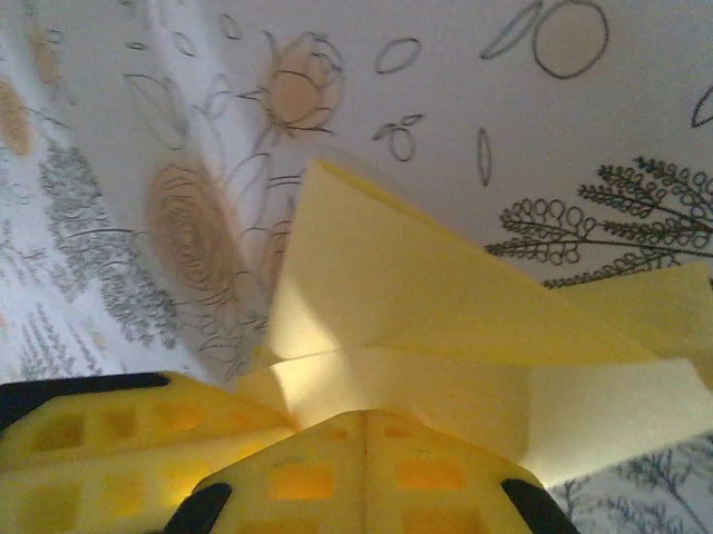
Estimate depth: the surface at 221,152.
Roughly 10.1 cm
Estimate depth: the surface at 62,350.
Roughly 20.5 cm
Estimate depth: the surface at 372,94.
Roughly 7.5 cm
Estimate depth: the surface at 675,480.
Roughly 6.5 cm
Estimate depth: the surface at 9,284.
Roughly 22.0 cm
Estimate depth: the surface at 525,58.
Roughly 6.0 cm
